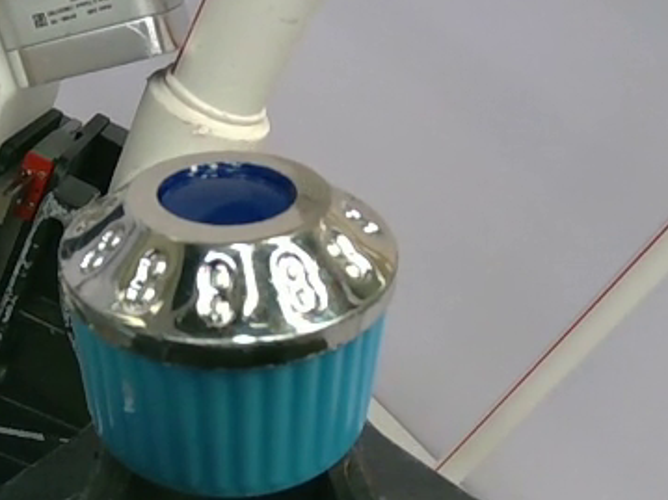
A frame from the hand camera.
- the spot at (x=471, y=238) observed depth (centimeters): 82.5
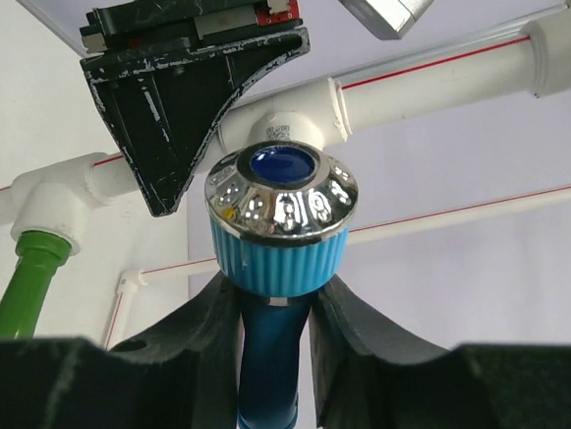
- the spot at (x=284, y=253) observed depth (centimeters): 9.3
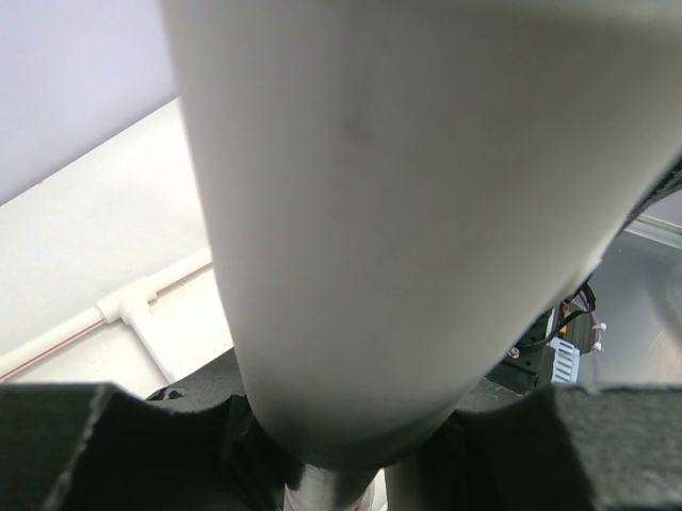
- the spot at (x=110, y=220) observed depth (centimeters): 62.5
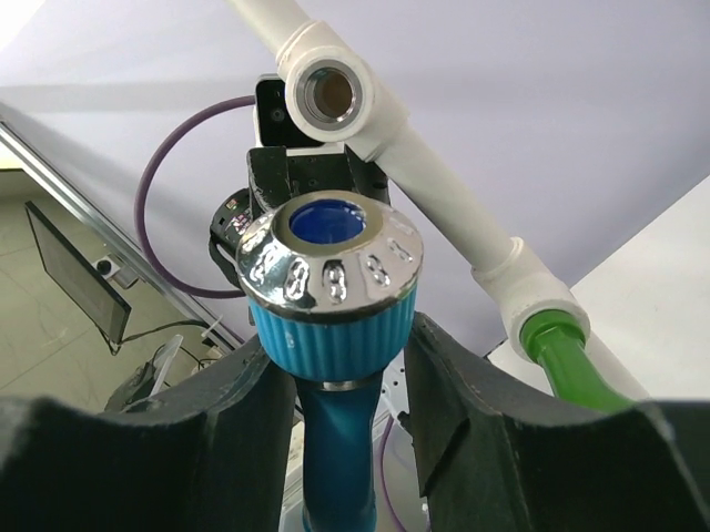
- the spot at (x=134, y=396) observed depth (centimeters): 72.8
